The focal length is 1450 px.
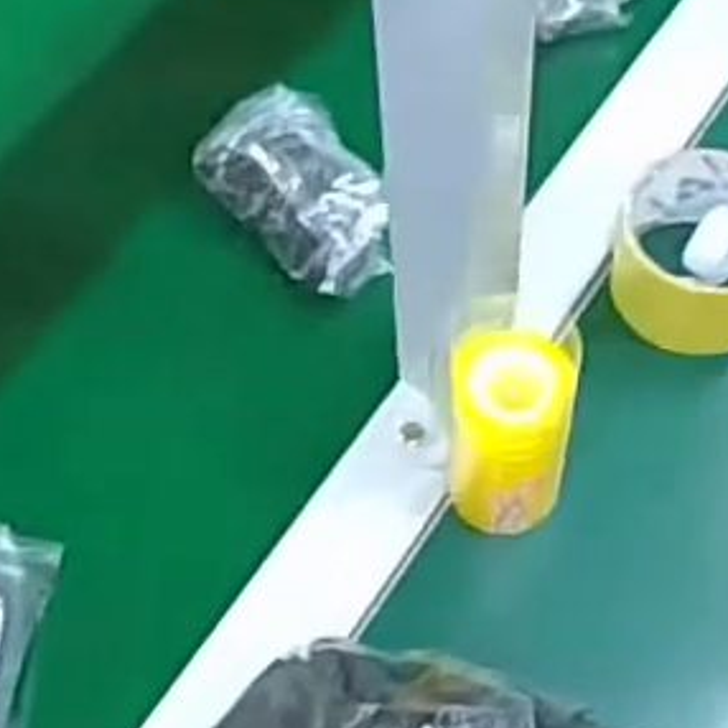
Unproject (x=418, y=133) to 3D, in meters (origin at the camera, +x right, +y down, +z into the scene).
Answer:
(0.019, -0.078, 0.492)

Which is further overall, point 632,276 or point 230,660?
point 632,276

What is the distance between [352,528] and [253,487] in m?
0.17

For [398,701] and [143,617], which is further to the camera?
[143,617]

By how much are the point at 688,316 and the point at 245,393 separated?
258 mm

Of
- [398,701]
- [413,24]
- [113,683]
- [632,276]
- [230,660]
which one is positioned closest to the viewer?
[413,24]

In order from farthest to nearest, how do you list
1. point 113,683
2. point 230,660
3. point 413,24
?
point 113,683, point 230,660, point 413,24

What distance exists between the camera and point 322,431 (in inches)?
31.67

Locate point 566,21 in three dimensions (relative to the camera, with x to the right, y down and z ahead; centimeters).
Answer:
(10.9, -18.4, 76.7)

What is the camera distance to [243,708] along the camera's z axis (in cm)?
58.7

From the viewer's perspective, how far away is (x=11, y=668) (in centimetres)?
61.5

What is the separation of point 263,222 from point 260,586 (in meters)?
0.19

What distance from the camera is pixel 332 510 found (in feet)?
2.10

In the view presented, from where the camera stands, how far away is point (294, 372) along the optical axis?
80.3 centimetres

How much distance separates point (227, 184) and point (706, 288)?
24.0 cm

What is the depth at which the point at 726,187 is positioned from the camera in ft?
2.24

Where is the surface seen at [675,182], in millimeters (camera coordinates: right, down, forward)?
(150, -88, 683)

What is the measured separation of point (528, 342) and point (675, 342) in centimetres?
11.8

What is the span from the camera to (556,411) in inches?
22.78

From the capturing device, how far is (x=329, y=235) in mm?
696

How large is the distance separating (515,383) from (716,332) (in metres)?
0.14

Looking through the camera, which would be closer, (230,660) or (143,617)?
(230,660)

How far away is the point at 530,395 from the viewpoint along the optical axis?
57.7 cm
